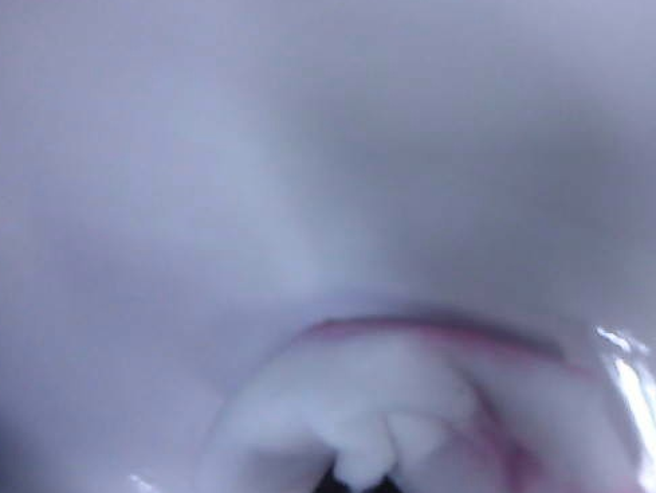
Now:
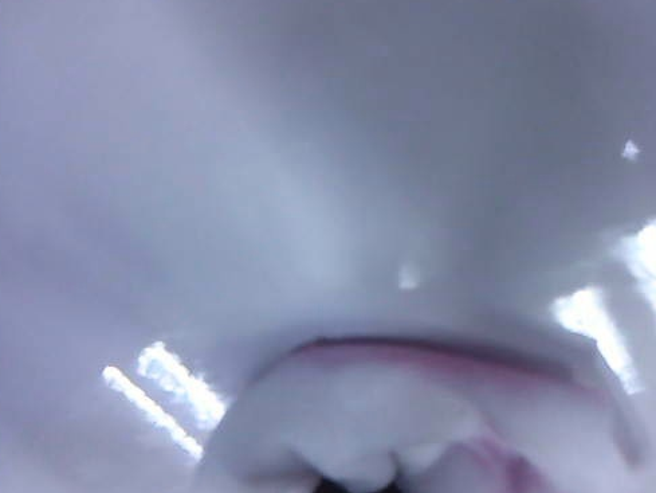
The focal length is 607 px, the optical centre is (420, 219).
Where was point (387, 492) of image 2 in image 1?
on the gripper
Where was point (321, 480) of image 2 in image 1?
on the gripper
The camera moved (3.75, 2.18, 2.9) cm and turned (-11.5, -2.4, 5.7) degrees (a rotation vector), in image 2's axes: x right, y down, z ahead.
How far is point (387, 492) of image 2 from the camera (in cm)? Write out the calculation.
Match in image 1: it moves with the camera, so can't triangulate
Depth ≈ 8.4 cm
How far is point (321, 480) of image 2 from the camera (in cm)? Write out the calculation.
Match in image 1: it moves with the camera, so can't triangulate
Depth ≈ 8.7 cm
